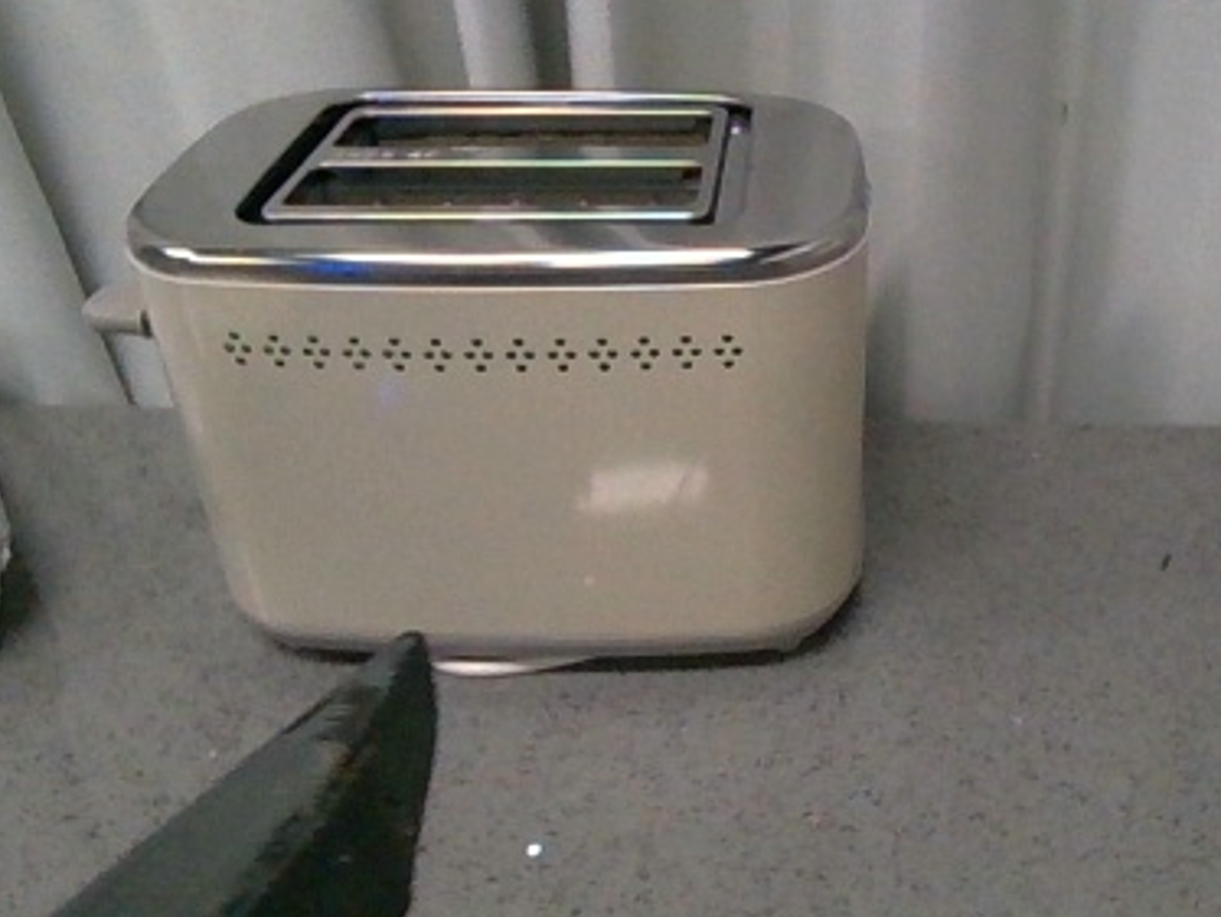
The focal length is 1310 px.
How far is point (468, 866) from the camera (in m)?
0.42
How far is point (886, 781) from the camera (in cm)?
45.1
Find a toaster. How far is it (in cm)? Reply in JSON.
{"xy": [510, 354], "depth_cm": 41.7}
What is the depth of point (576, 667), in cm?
50.2
